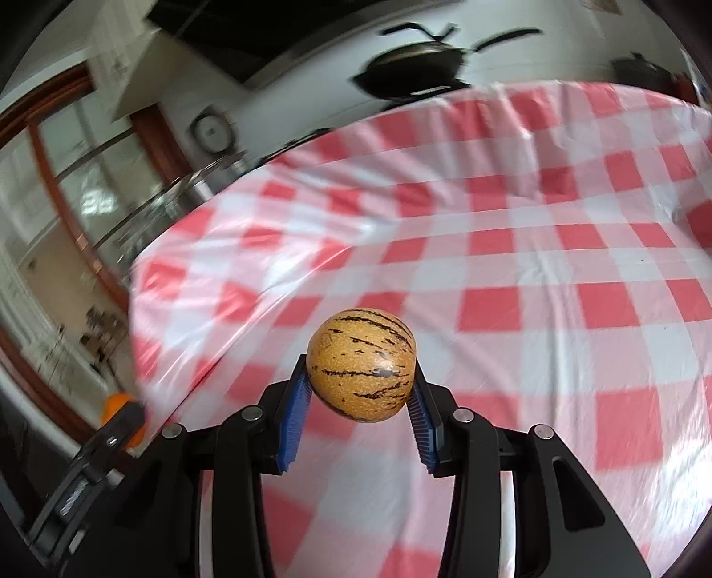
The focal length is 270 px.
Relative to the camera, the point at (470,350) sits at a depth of 198 mm.
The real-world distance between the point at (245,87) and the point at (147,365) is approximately 1087 mm.
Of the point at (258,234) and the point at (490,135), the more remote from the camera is the point at (258,234).
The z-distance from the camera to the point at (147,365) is 268 mm.
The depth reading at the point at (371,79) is 481 mm.
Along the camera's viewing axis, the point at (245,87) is 802 mm out.
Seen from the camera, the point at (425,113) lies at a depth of 299 mm.
